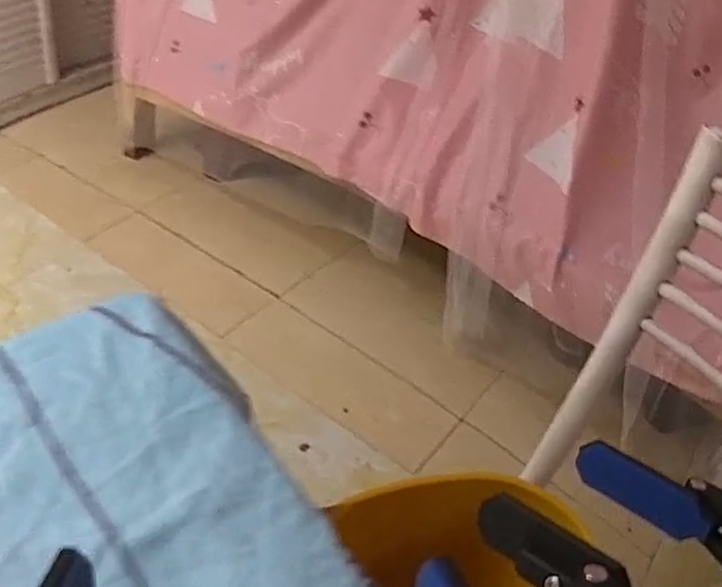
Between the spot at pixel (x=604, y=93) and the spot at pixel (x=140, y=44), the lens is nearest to the spot at pixel (x=604, y=93).
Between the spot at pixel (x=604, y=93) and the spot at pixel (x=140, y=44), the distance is 119.8 centimetres.
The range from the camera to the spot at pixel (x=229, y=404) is 27.3 centimetres.
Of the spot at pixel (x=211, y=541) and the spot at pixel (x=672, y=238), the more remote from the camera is the spot at pixel (x=672, y=238).
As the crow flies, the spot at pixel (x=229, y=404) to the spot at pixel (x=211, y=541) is 6.8 centimetres.
